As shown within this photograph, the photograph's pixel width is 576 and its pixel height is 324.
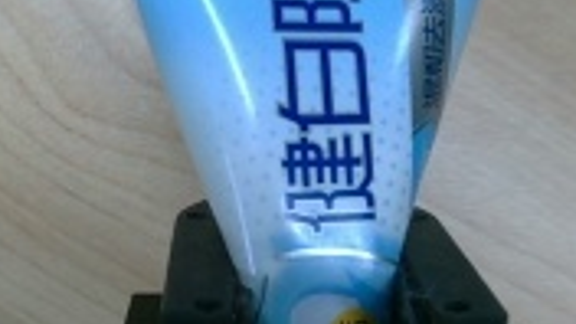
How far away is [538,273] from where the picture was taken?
16.8 centimetres

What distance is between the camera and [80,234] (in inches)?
6.38

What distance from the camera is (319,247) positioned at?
0.267ft

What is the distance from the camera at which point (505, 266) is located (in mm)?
167

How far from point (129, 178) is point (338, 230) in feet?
0.303

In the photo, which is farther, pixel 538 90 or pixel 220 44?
pixel 538 90

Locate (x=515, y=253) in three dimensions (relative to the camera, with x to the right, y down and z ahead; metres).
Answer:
(0.052, 0.021, 0.168)

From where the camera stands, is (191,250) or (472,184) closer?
(191,250)

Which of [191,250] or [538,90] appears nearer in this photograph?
[191,250]

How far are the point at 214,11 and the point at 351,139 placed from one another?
0.82 inches

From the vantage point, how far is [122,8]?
16.6 centimetres

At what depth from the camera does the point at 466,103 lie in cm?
16.9

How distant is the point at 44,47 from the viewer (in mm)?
164

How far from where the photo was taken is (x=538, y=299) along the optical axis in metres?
0.167

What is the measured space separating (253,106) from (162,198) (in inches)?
3.52

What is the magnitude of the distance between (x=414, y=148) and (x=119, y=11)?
10.4cm

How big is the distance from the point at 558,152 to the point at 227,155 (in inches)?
4.44

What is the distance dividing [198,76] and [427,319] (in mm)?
36

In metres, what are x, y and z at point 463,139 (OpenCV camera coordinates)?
(0.040, -0.005, 0.168)

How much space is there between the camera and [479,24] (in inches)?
6.69

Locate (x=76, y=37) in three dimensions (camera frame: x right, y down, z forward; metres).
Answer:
(-0.049, -0.029, 0.165)
